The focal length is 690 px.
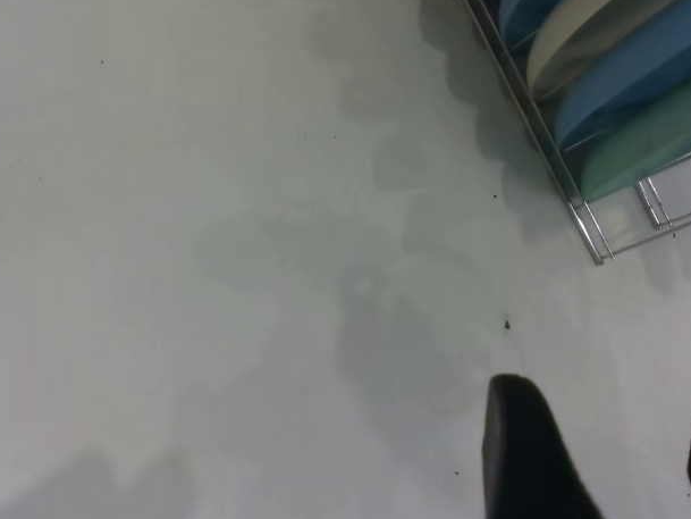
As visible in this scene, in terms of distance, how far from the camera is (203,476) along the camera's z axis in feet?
0.88

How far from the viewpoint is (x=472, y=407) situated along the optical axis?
35.5cm

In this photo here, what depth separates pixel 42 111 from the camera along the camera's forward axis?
0.28 metres

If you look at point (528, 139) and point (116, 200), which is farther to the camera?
point (528, 139)

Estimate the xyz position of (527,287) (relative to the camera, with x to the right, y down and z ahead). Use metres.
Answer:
(0.106, 0.017, 0.405)

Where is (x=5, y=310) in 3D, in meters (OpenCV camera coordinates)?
(-0.119, 0.018, 0.247)

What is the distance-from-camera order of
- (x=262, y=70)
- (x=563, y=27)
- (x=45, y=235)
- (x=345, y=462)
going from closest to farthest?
1. (x=45, y=235)
2. (x=345, y=462)
3. (x=262, y=70)
4. (x=563, y=27)

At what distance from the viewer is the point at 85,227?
27.2cm

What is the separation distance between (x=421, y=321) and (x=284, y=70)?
144 mm

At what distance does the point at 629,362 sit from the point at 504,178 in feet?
0.46

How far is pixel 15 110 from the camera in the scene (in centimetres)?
27.0

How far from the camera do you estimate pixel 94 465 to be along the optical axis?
0.25 metres

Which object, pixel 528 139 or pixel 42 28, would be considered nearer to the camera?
pixel 42 28

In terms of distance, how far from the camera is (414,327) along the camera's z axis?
0.35m

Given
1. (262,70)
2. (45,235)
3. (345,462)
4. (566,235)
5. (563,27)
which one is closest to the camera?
(45,235)

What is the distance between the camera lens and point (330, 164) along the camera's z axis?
13.83 inches

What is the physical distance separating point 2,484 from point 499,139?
326mm

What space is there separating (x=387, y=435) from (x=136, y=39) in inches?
8.28

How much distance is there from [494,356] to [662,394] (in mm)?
146

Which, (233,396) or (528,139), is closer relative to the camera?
(233,396)

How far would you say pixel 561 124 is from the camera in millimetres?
409

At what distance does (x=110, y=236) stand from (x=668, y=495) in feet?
1.17

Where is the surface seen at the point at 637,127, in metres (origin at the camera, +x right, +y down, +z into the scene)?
(0.160, -0.072, 0.383)
